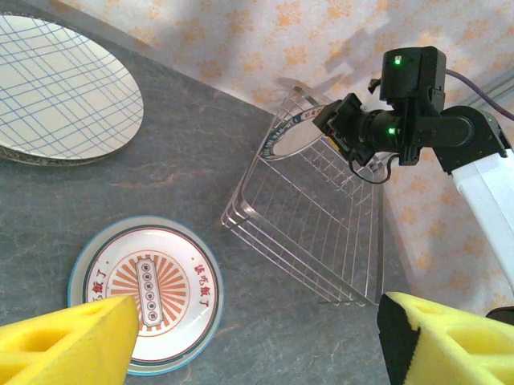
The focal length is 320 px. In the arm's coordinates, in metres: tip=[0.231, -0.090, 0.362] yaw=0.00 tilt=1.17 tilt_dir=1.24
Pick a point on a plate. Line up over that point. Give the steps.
Plate: pixel (148, 258)
Going straight down, the gripper lands at: (59, 380)
Error right in the image ≈ 0.063 m
Error up in the image ≈ 0.148 m
Image right, in the arm's axes = (cos(yaw), sin(yaw)) = (cos(0.00), sin(0.00)) = (1.000, 0.000)
Image up, in the arm's axes = (-sin(yaw), cos(yaw)) = (0.000, 1.000)
Move = error right × image right + error up × image up = 0.063 × (1.000, 0.000) + 0.148 × (0.000, 1.000) = (0.063, 0.148) m
Target = tip + move = (0.231, -0.090) + (0.063, 0.148) = (0.294, 0.058) m
Length of the move = √(0.063² + 0.148²) = 0.161 m
Lined up before the move (within 0.02 m)? 0.161 ≥ 0.02, so no
